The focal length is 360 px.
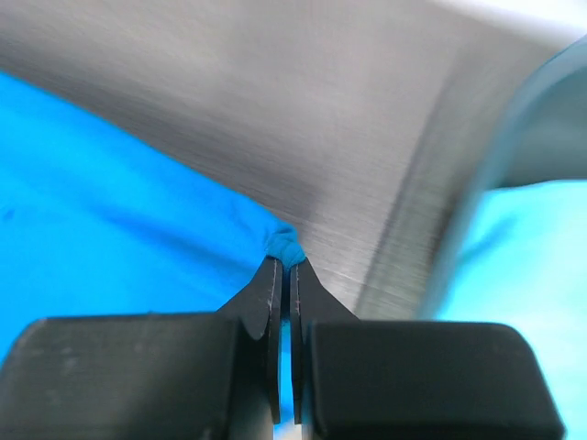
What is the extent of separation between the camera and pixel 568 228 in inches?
8.52

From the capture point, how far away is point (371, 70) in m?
0.266

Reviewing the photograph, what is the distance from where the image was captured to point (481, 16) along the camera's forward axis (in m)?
0.260

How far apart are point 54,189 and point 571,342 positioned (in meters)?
0.364

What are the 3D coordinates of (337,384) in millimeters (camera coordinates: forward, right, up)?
(32, 4, -15)

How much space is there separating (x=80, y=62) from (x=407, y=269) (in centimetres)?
29.8

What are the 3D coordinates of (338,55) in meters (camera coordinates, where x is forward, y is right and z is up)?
(0.266, 0.033, 0.122)

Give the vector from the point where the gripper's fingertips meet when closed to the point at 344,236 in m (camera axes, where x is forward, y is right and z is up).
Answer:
(0.125, 0.041, 0.005)

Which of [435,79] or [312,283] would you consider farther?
[435,79]

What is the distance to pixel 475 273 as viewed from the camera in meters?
0.234

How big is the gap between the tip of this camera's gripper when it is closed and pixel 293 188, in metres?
0.131

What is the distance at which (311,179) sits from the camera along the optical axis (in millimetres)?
272

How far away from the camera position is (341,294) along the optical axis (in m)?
0.278

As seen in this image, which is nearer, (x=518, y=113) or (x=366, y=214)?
(x=518, y=113)

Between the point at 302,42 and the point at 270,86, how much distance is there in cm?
4.0

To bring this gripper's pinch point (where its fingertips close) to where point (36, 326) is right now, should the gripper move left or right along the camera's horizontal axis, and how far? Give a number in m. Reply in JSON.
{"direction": "left", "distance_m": 0.023}

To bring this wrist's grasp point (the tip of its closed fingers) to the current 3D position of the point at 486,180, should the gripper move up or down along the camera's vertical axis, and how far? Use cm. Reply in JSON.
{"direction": "up", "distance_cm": 3.9}

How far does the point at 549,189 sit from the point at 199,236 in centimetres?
22.7

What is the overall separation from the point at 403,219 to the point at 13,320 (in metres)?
0.307

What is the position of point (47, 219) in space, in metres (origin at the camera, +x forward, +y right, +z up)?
(0.263, -0.183, 0.000)

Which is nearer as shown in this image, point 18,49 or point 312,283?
point 312,283

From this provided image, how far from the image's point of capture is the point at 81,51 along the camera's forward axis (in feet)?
0.894

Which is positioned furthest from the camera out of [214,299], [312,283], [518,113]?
[214,299]

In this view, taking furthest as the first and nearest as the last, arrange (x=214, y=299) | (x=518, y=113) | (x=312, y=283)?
(x=214, y=299) > (x=518, y=113) > (x=312, y=283)

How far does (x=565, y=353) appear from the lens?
0.742 feet

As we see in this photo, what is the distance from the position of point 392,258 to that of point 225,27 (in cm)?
21.5

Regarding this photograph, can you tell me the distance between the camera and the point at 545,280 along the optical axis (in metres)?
0.222
